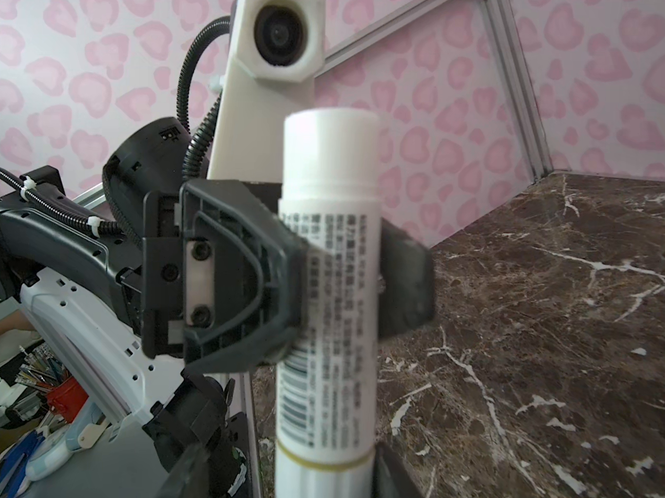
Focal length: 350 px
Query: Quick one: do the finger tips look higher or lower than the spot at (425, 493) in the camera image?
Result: Higher
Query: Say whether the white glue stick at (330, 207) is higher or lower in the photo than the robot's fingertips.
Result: Higher
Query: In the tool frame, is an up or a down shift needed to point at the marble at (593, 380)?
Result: Down
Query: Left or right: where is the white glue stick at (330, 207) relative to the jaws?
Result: Right
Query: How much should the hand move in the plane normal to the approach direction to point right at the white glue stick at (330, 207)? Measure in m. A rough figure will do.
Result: Right 0.01 meters and up 0.06 meters
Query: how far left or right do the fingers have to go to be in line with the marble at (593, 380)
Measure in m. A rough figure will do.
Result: Right 0.30 meters
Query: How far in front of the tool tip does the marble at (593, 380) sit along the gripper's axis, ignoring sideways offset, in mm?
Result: 182 millimeters
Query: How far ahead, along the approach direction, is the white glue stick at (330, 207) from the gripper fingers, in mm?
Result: 10 millimeters
